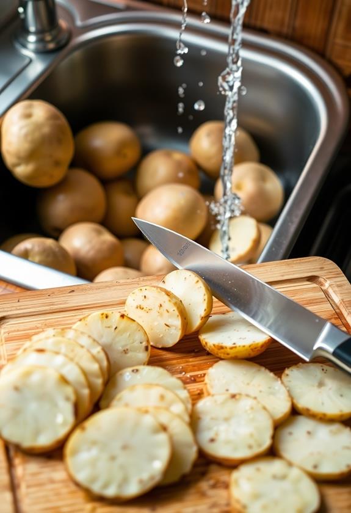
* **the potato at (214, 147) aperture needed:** 7.0 centimetres
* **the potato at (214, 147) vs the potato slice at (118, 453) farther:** The potato
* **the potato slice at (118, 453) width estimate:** 6.0 centimetres
